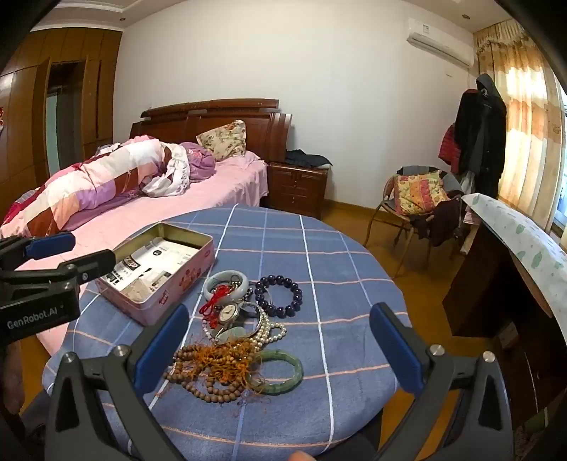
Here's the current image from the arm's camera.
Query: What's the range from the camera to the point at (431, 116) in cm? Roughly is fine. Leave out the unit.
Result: 154
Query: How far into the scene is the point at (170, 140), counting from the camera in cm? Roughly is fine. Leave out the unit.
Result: 201
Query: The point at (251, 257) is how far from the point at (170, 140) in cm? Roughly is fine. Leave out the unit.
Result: 226
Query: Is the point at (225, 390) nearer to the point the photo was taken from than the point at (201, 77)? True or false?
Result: true
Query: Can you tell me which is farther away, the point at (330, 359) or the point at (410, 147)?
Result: point at (410, 147)
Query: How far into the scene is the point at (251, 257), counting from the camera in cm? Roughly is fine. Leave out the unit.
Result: 42
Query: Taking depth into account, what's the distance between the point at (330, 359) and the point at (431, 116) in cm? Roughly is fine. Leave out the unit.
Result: 248
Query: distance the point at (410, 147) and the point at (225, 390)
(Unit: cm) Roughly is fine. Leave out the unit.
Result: 244
